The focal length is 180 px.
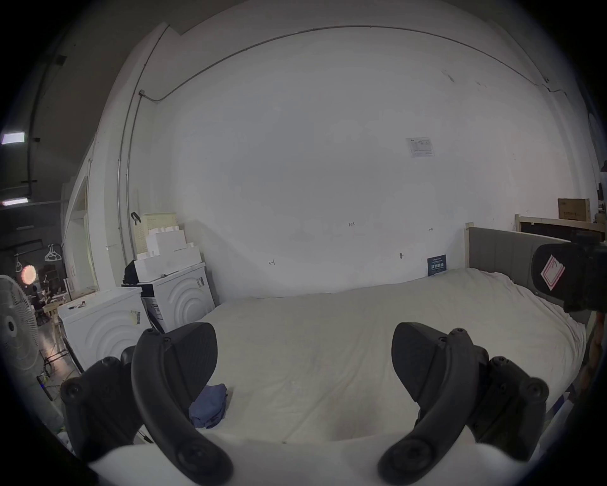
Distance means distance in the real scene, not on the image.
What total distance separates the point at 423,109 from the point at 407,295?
57.83 inches

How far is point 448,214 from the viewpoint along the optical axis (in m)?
1.086

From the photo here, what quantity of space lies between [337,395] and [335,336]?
1.031ft

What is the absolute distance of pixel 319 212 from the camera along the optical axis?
127.9 centimetres

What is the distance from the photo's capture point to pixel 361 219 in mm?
1227

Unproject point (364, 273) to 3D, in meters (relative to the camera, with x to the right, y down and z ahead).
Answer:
(0.450, 0.221, 1.263)

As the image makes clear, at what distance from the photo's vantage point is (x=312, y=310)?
3.339 ft

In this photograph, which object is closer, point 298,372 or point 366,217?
point 298,372

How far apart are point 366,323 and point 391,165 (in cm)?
107.5

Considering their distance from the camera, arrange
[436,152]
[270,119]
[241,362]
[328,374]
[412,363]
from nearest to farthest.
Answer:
1. [412,363]
2. [328,374]
3. [241,362]
4. [436,152]
5. [270,119]

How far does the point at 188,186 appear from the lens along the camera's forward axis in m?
1.474

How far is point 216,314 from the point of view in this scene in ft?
3.624

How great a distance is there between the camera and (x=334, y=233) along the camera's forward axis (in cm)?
127.5

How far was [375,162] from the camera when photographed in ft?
3.783

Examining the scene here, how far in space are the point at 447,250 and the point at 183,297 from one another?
202.4 cm

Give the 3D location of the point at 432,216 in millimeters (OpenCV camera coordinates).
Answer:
(966, -206, 1117)

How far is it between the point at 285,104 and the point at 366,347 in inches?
68.36

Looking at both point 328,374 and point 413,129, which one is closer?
point 328,374

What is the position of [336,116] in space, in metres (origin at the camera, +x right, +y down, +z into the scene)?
(0.256, -0.985, 1.153)

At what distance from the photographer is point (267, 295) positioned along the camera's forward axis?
1.433 meters

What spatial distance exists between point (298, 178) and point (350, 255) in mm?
677

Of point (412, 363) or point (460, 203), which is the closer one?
point (412, 363)

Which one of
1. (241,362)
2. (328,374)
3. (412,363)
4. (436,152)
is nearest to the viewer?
(412,363)
